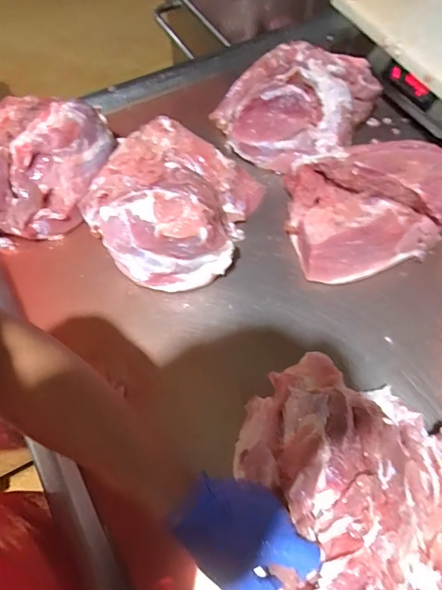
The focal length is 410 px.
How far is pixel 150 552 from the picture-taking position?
0.475 meters

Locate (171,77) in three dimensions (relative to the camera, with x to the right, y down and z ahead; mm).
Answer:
(-97, -421, 803)

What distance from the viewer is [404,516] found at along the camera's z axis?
391 mm

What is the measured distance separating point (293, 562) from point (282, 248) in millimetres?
416

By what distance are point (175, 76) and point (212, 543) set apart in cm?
78.6

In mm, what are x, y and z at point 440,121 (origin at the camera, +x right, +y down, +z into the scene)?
(388, -307, 732)

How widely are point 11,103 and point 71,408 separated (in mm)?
542

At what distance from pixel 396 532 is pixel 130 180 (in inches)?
20.20

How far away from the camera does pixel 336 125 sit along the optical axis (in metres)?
0.669

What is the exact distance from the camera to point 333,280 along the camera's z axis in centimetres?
60.7

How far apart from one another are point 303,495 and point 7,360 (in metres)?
0.282

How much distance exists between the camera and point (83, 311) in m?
0.599

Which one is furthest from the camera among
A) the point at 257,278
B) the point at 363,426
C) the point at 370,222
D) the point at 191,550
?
the point at 257,278

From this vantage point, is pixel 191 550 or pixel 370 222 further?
pixel 370 222

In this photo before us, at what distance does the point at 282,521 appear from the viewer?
371mm

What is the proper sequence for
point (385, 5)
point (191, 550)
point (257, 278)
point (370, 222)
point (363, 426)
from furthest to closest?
point (385, 5) > point (257, 278) > point (370, 222) > point (363, 426) > point (191, 550)

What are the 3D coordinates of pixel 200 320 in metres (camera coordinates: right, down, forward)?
(-0.029, 0.036, 0.589)

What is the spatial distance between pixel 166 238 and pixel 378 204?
11.38 inches

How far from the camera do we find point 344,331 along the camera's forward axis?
22.89 inches

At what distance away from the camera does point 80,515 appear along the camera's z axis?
1.611 feet

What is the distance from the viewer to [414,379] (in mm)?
561

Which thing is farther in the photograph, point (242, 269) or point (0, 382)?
point (242, 269)

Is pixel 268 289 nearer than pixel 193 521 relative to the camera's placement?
No
